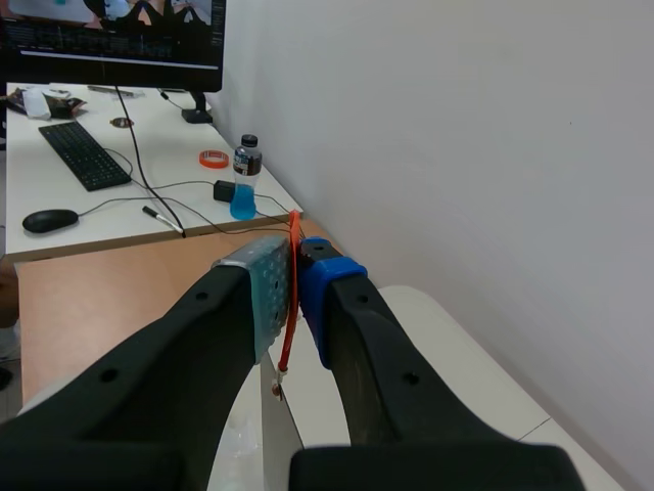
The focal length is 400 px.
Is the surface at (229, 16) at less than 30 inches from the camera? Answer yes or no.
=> No
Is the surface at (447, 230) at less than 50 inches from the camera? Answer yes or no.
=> Yes
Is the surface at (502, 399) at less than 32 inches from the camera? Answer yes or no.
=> Yes
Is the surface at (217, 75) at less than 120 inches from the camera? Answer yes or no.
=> Yes
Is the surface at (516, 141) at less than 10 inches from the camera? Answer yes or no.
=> No
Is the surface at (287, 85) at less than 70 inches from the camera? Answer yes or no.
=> Yes
